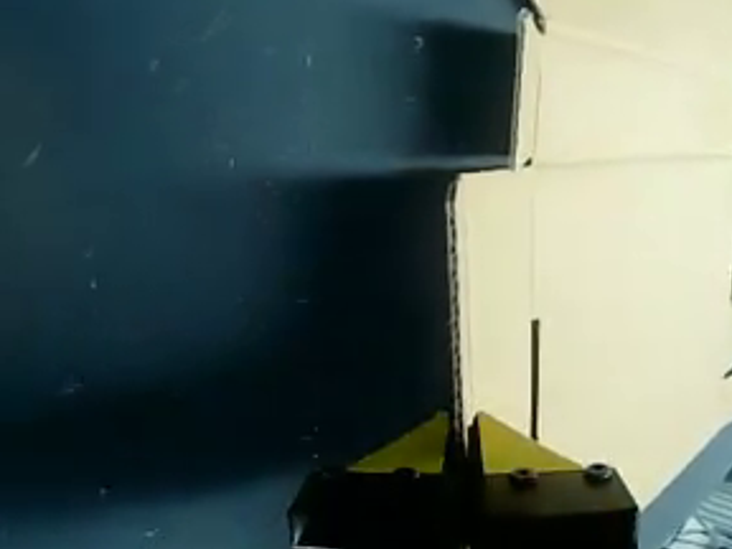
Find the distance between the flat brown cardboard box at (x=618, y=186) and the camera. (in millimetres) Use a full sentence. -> From the viewpoint of this photo, the flat brown cardboard box at (x=618, y=186) is 169 millimeters away.
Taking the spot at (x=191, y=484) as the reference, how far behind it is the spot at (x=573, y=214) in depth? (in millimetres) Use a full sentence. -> The depth of the spot at (x=573, y=214) exceeds that of the spot at (x=191, y=484) by 50 millimeters.
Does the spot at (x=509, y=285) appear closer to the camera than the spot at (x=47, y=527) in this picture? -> no
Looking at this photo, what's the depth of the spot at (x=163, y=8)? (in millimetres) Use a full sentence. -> The spot at (x=163, y=8) sits 87 millimeters from the camera.
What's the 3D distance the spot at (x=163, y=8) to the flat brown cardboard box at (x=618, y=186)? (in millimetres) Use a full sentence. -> The distance separating the spot at (x=163, y=8) and the flat brown cardboard box at (x=618, y=186) is roughly 152 millimeters.
